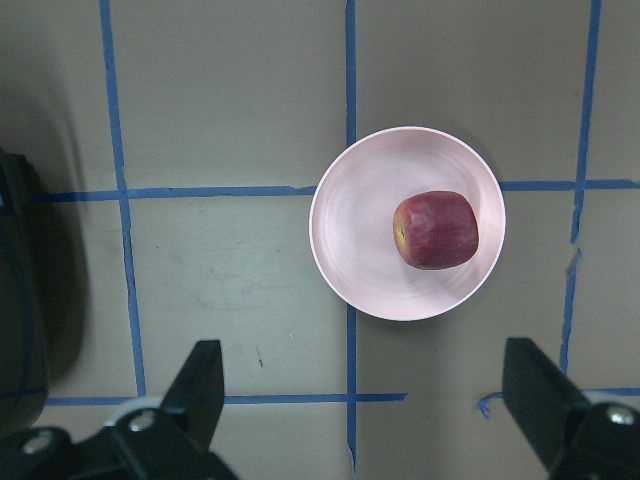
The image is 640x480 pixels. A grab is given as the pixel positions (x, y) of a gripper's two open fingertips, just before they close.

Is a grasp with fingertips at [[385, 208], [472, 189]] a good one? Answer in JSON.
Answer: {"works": false, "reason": "slips"}

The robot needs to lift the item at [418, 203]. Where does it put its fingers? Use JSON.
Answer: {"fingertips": [[387, 233], [482, 224]]}

